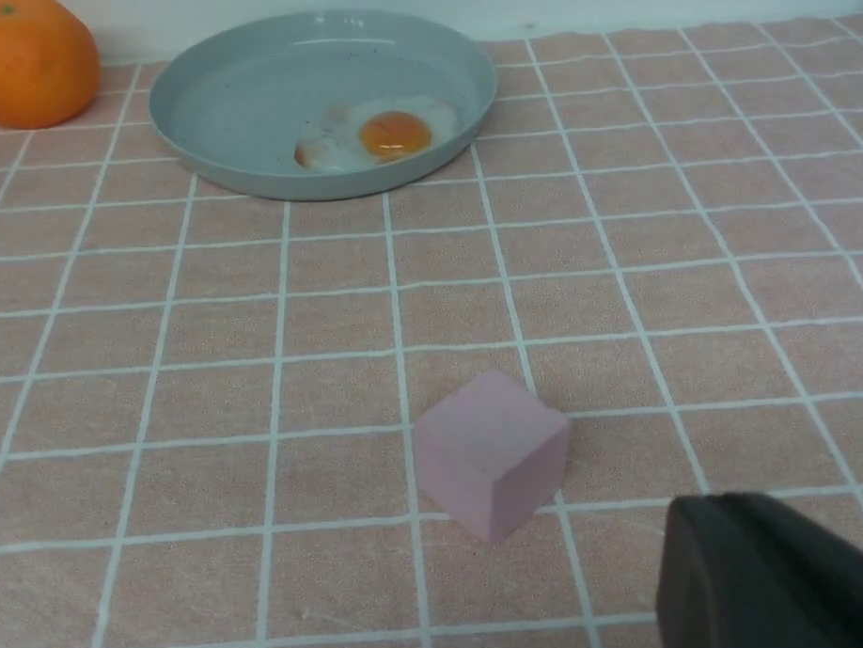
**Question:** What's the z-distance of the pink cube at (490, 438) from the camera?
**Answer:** approximately 254 millimeters

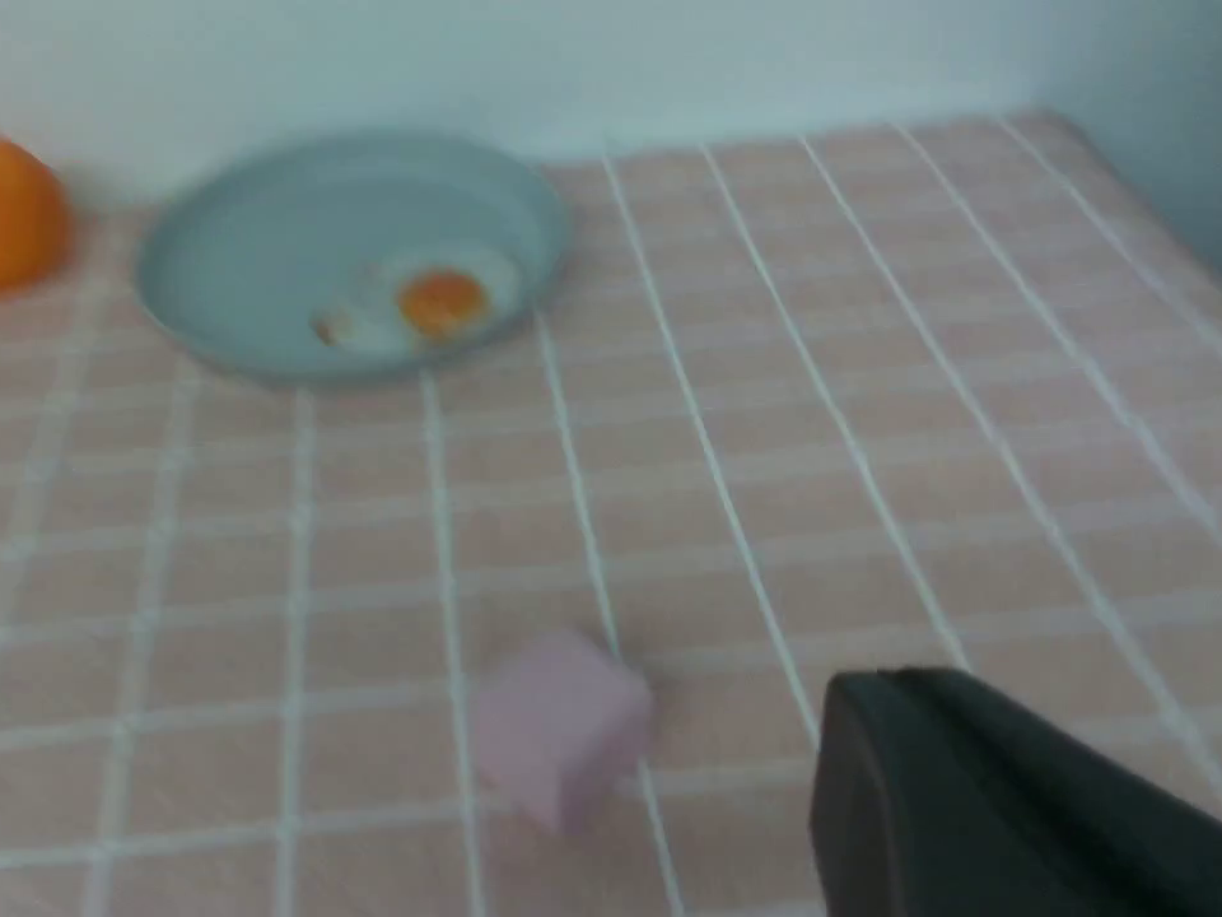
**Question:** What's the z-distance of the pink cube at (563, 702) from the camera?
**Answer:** approximately 287 millimeters

